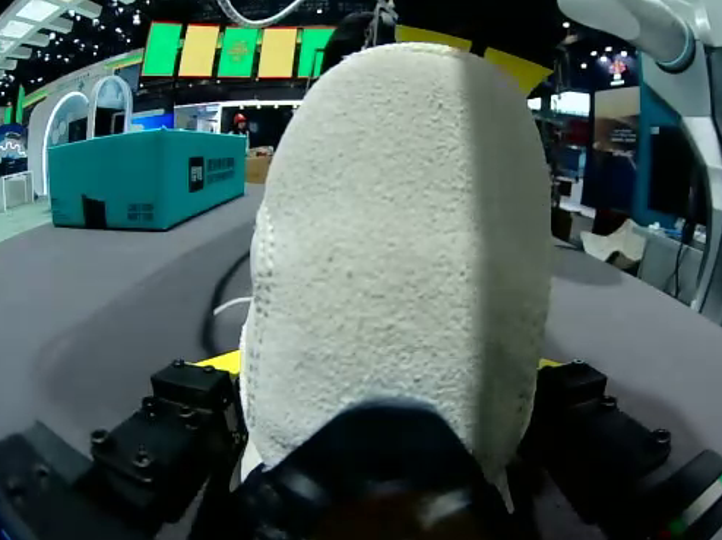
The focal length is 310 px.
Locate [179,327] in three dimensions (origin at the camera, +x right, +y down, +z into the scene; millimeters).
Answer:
(-118, 40, 173)

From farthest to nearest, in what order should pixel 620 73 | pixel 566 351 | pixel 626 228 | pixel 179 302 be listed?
pixel 620 73
pixel 626 228
pixel 179 302
pixel 566 351

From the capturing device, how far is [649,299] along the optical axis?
0.708 feet

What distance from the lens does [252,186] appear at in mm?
865

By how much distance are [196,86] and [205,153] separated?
5348 mm

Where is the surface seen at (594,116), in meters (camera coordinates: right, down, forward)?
(3.242, -2.101, 3.010)

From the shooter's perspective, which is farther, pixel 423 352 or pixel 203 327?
pixel 203 327

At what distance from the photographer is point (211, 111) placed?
4327mm

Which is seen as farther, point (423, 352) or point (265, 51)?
point (265, 51)

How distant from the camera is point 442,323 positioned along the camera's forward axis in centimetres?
5.1

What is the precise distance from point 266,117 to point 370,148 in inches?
196.70

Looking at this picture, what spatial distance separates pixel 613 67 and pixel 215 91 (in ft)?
21.05

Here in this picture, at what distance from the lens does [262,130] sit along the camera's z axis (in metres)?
4.25

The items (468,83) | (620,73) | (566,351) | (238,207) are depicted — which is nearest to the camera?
(468,83)

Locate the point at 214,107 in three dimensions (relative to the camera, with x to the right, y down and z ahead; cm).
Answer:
(-258.9, -267.1, 432.0)

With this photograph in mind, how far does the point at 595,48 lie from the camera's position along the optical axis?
2.76 m

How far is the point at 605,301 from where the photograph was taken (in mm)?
224

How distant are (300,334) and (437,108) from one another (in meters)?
0.05

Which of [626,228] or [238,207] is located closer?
[238,207]

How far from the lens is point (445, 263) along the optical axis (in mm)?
51

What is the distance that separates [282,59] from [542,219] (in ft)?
18.62

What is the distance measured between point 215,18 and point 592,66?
639.7 centimetres

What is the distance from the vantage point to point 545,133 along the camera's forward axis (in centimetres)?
216.4
